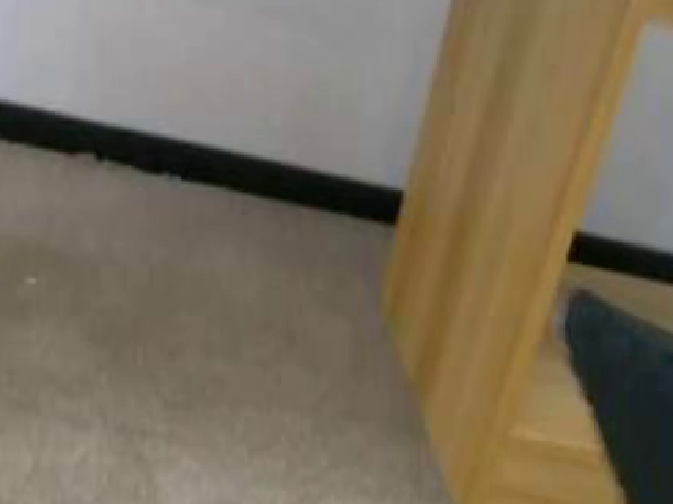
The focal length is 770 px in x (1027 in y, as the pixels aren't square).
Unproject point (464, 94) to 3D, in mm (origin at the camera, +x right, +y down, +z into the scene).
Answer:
(136, -129, 889)

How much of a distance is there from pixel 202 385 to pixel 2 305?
9.60 inches

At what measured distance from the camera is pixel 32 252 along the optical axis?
0.93 m

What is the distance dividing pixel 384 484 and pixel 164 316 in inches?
12.17

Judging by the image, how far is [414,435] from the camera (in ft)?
2.84

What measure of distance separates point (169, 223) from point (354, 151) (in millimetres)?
338

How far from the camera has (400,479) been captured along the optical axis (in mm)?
796

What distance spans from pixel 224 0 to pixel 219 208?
23.7 cm

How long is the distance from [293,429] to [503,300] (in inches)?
9.30

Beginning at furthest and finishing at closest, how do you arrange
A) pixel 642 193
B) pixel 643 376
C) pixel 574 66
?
pixel 642 193, pixel 574 66, pixel 643 376

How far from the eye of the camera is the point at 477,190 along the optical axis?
825mm

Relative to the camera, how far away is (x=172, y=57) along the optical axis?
117.9cm

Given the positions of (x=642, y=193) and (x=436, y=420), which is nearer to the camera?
(x=436, y=420)

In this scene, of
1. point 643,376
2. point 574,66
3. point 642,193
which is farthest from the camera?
point 642,193

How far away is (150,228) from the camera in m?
1.06

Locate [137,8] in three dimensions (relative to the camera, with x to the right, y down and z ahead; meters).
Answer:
(-0.309, -0.281, 1.151)

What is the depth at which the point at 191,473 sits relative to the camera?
2.320ft

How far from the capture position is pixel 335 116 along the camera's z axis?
4.104 ft

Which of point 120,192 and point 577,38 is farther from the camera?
point 120,192

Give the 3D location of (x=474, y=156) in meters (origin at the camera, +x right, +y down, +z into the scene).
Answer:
(0.139, -0.074, 0.842)

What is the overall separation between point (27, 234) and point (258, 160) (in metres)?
0.41

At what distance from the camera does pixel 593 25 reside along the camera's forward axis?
66.2 cm

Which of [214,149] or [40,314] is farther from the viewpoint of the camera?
[214,149]
